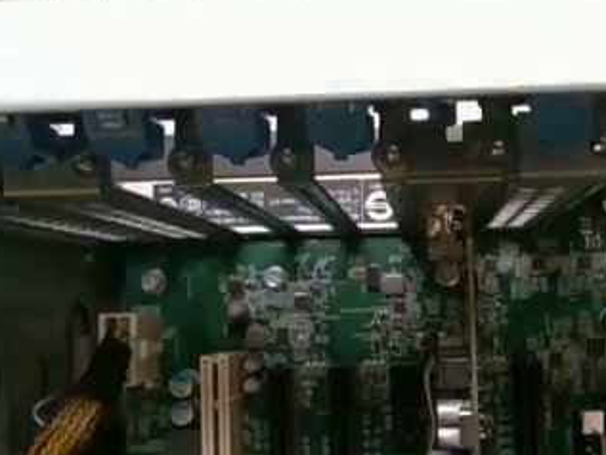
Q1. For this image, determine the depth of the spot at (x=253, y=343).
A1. 25.9cm

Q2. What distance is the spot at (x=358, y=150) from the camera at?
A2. 14.6cm

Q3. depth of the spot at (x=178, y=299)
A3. 26.6cm

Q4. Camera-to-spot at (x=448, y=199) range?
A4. 17.0cm

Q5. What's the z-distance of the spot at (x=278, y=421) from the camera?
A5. 25.5cm

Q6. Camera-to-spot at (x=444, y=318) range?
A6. 25.1cm

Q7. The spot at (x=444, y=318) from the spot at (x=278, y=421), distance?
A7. 6.6cm

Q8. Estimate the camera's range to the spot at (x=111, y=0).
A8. 11.5cm

